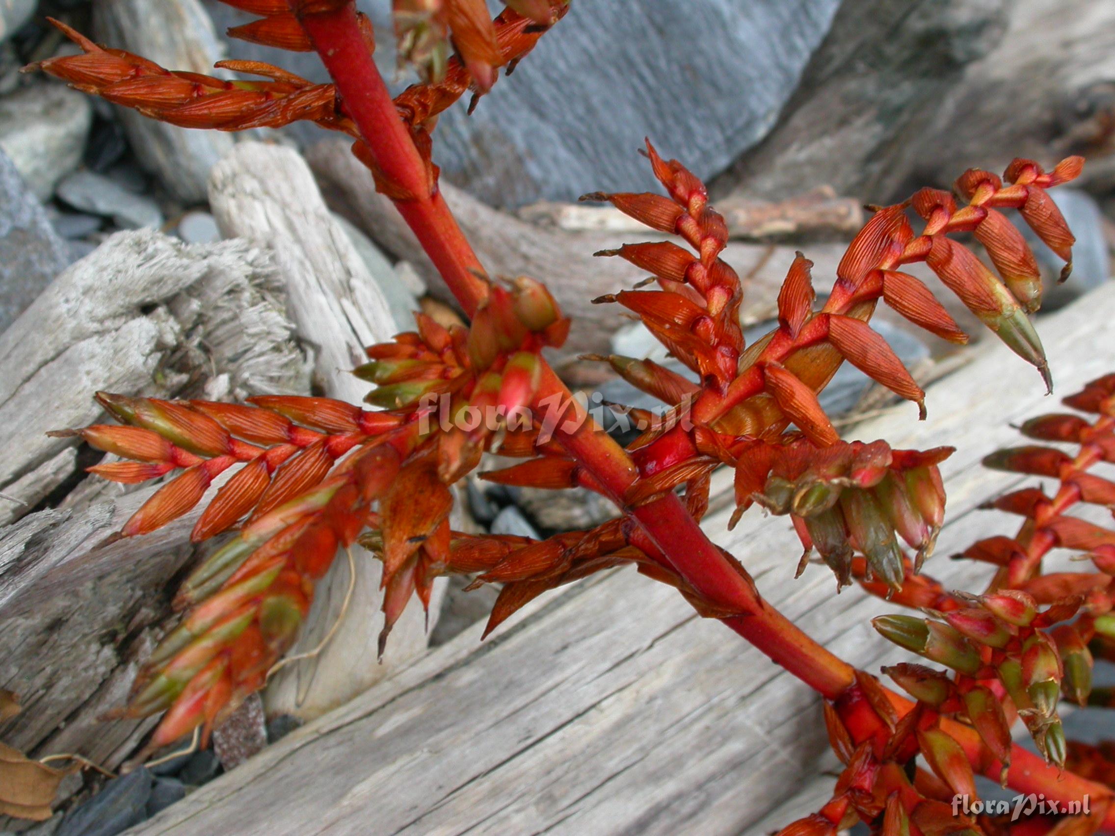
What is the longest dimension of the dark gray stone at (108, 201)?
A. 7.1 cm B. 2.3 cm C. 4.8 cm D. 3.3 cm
C. 4.8 cm
